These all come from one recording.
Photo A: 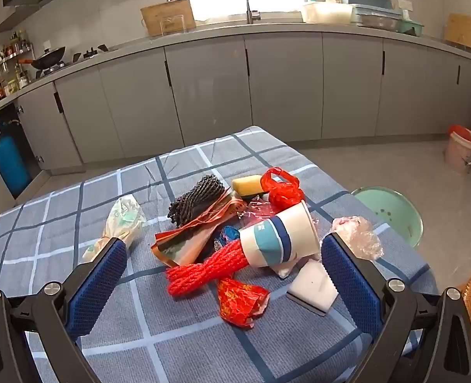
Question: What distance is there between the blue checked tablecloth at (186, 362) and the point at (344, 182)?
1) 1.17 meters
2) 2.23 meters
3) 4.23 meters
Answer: 1

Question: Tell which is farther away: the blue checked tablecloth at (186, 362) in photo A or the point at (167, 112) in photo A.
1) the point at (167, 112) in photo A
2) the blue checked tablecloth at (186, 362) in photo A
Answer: 1

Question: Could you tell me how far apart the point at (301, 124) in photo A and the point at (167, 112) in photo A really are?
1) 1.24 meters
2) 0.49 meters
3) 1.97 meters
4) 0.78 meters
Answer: 4

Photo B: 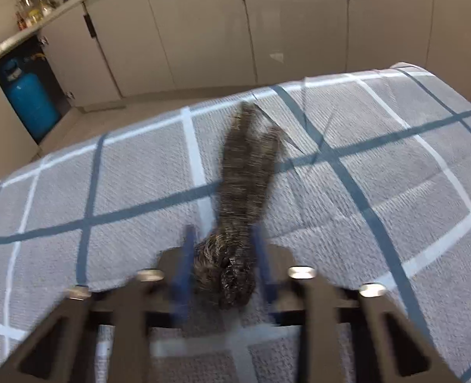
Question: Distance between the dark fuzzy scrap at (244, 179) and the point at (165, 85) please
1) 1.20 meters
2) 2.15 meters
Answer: 1

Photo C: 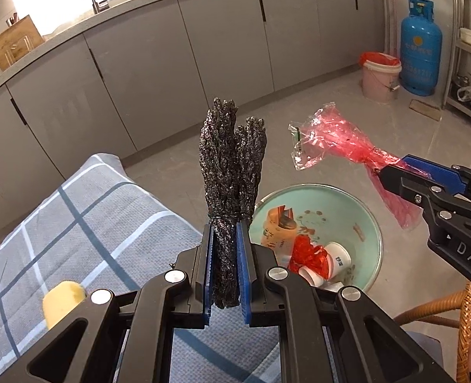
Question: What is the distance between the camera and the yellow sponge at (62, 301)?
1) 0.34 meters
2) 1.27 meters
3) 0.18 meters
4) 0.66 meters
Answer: 3

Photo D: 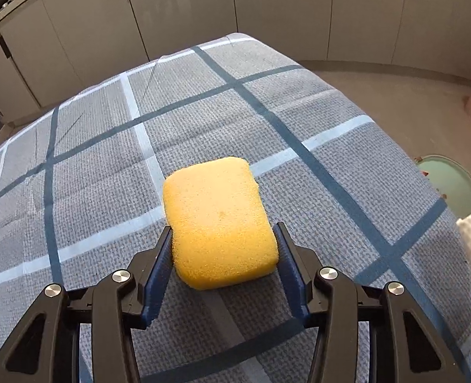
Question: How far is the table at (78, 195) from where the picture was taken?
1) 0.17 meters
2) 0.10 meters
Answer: 1

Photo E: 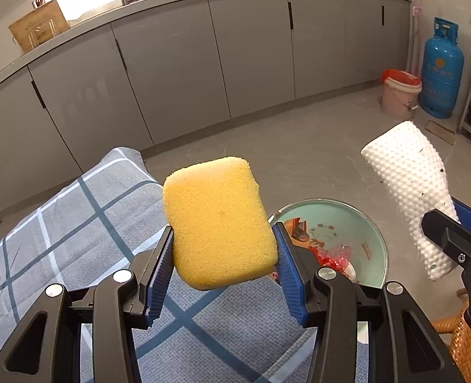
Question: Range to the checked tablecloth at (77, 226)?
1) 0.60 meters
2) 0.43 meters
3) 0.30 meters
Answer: 3

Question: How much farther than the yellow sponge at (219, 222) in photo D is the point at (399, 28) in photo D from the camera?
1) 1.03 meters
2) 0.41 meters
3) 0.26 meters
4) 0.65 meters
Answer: 4

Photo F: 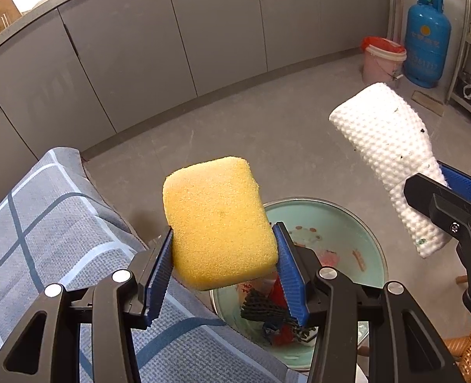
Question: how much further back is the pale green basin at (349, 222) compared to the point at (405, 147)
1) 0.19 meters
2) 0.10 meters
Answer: 1

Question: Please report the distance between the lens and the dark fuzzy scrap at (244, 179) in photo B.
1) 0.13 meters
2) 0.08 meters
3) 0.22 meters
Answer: 1

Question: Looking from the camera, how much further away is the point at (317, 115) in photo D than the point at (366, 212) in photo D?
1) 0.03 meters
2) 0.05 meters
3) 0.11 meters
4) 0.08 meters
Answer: 2

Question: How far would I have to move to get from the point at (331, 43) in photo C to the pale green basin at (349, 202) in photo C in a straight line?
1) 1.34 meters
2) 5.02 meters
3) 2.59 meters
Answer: 1

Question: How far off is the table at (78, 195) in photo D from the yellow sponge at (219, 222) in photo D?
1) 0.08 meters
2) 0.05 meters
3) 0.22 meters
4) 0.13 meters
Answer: 4

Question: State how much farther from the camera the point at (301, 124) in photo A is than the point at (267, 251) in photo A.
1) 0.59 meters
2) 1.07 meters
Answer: 2

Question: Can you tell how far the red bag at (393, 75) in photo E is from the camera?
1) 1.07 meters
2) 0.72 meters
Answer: 1

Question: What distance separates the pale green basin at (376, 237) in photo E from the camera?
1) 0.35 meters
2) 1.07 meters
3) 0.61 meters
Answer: 1

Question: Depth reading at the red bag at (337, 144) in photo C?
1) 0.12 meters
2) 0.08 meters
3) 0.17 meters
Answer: 3

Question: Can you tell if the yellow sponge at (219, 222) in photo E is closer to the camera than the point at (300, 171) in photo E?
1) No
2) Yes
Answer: 2

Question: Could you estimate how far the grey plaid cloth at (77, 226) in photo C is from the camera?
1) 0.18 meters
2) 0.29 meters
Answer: 2

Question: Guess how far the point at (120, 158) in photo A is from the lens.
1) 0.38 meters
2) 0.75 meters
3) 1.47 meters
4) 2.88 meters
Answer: 3

